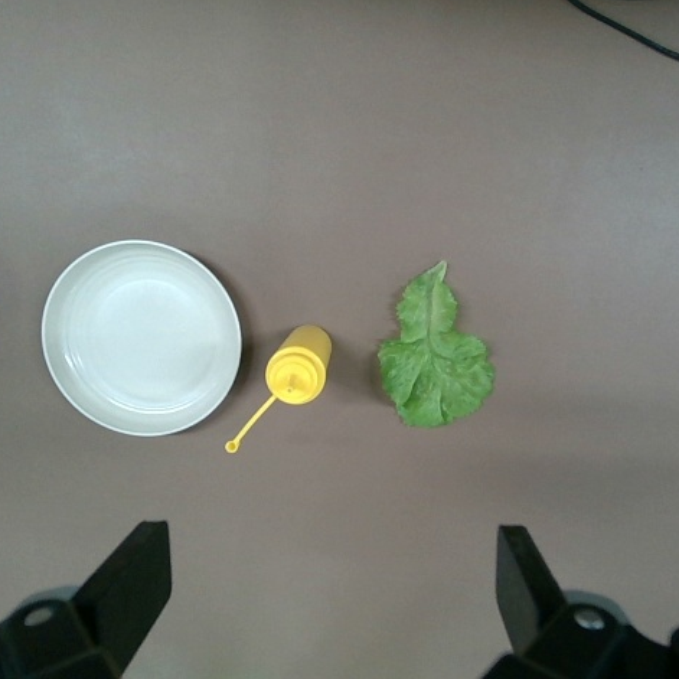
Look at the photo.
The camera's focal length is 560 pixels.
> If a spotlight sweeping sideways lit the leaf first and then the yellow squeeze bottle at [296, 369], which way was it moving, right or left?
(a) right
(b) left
(b)
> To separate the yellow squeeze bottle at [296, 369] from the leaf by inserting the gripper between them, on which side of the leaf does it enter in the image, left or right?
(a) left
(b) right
(a)
